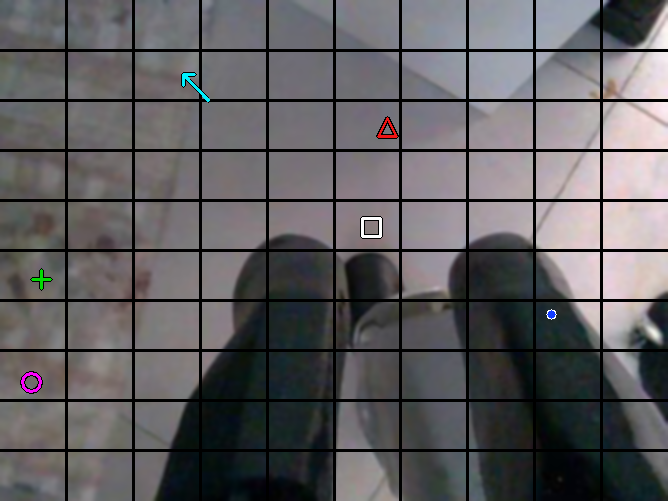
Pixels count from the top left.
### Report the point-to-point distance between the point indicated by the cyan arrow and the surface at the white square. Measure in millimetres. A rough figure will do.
256 millimetres

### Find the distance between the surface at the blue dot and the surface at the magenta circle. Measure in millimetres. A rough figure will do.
698 millimetres

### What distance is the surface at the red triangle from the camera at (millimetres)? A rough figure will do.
612 millimetres

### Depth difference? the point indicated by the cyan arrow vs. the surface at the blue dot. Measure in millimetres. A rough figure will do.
559 millimetres

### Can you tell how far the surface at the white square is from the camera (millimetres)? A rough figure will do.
619 millimetres

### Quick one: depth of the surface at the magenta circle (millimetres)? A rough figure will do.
656 millimetres

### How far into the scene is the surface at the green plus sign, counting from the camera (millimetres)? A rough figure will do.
650 millimetres

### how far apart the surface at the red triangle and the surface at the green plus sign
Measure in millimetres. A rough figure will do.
405 millimetres

